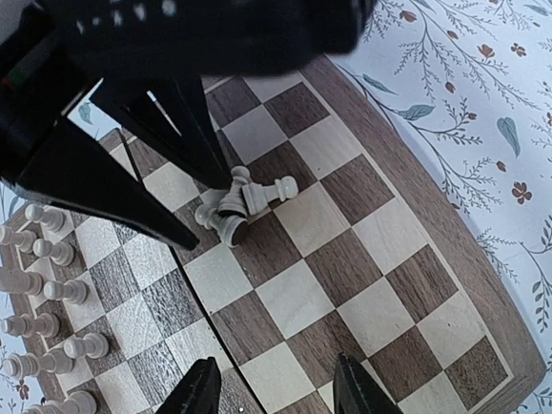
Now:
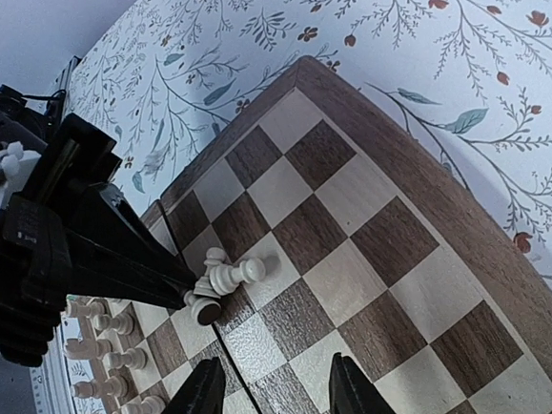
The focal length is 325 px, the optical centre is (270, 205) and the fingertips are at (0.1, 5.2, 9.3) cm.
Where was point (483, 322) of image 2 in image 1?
[427, 261]
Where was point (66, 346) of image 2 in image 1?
out of view
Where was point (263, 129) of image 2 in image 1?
[244, 79]
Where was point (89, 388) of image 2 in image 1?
[22, 324]
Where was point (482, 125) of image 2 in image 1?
[428, 118]
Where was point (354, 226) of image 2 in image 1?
[323, 172]
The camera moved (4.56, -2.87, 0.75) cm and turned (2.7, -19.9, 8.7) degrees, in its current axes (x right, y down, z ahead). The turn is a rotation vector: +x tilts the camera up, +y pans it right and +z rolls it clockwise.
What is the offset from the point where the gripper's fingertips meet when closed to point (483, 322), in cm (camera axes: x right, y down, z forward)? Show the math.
Same point in image 1: (427, 261)
Lens distortion: too large to triangulate
Depth by eye ≈ 10.8 cm
Right of the camera ≈ 8.7 cm
Down from the camera ≈ 4.8 cm
From the fingertips = (right, down, depth) − fingertips = (8.7, 4.8, 10.8) − (0.1, 5.2, 9.3) = (8.6, -0.4, 1.5) cm
Would closing now pinch that exact spot? no
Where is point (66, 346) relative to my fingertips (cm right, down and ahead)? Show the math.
Same point in image 1: out of view, so can't triangulate
Depth by eye ≈ 18.5 cm
Right of the camera ≈ -14.5 cm
Down from the camera ≈ 10.0 cm
From the fingertips = (right, down, depth) − fingertips = (-14.5, 10.0, 18.5) − (0.1, 5.2, 9.3) = (-14.6, 4.8, 9.2) cm
Would closing now pinch that exact spot? no
